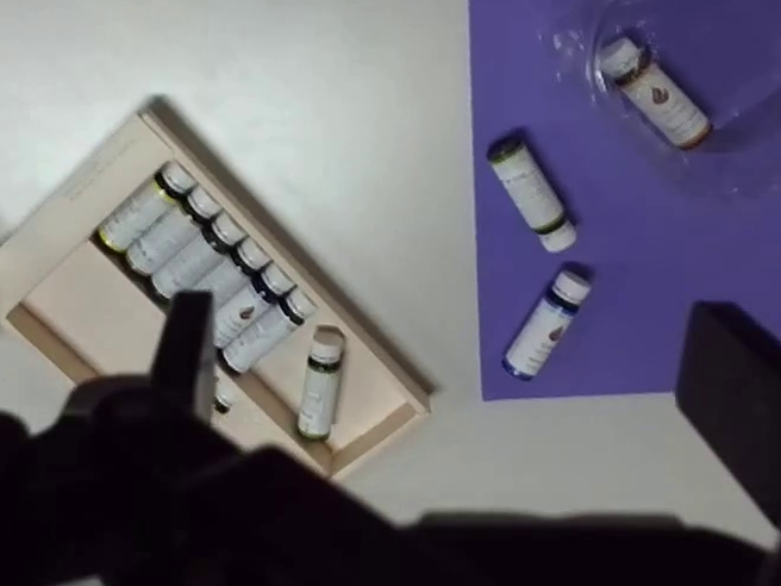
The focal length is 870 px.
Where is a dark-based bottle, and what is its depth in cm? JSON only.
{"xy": [530, 193], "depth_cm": 55.3}
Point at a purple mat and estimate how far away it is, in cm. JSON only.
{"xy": [773, 273], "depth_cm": 58.0}
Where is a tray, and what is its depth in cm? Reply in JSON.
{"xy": [374, 392], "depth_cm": 63.1}
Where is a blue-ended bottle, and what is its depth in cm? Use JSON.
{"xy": [547, 324], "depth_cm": 58.0}
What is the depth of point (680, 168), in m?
0.56
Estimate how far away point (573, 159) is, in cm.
56.3
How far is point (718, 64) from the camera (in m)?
0.54
